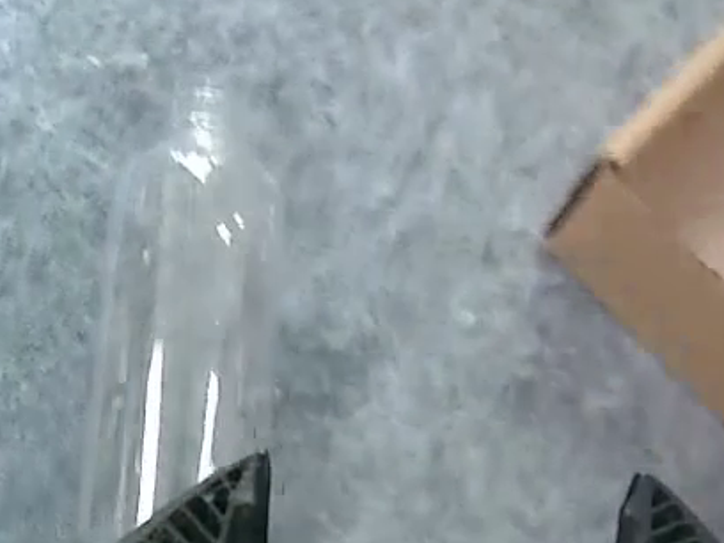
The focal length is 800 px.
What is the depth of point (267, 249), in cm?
23.3
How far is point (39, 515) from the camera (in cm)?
21.9
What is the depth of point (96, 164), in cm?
24.1
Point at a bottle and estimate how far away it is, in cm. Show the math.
Location: (183, 389)
Edges: (102, 309), (274, 327)
Apparent span = sqrt((274 - 102)^2 + (327 - 309)^2) = 173 px
Actual span: about 5.0 cm
Depth = focal length * actual span / apparent span = 800 * 5.0 / 173 = 23.1 cm
